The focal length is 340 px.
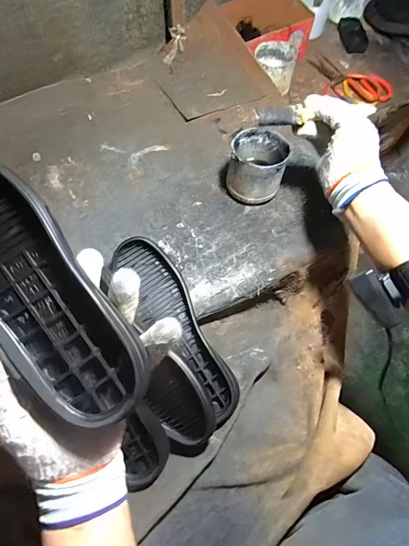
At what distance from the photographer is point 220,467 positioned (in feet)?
1.48

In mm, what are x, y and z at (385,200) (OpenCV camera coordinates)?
(212, -84, 396)

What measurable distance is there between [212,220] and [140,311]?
195 millimetres

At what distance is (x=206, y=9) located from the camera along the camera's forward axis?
69.1 cm

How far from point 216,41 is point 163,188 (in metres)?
0.37

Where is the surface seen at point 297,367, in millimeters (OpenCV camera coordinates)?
(151, 153, 546)

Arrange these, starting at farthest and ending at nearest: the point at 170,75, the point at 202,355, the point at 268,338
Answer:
the point at 170,75 > the point at 268,338 > the point at 202,355

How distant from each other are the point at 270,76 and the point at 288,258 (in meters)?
0.42

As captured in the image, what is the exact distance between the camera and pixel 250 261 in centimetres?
52.7

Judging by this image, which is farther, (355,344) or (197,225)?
(355,344)

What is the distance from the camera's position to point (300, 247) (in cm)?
53.9

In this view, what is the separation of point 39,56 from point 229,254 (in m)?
0.55

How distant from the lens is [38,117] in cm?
65.7

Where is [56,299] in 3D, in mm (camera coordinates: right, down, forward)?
(-115, 20, 263)

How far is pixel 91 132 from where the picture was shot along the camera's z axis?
25.70 inches

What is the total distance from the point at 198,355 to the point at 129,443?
143 mm

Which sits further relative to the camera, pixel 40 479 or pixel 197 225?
pixel 197 225

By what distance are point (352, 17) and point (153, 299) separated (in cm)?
92.2

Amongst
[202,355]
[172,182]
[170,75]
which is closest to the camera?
[202,355]

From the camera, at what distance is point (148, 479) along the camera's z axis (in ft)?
1.37

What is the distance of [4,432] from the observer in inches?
9.57

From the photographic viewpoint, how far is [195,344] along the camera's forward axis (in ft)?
1.57

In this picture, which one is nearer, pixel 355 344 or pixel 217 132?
pixel 217 132
